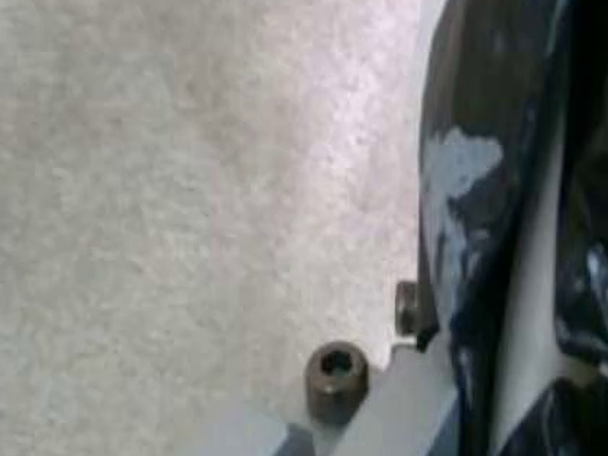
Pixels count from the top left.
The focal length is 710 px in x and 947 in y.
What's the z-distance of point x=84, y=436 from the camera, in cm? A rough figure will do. 36
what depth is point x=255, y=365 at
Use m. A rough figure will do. 0.41
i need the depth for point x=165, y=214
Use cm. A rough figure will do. 37
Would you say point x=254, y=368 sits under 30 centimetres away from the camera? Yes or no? No
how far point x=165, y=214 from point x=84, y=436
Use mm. 83
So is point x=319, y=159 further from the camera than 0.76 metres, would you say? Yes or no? No
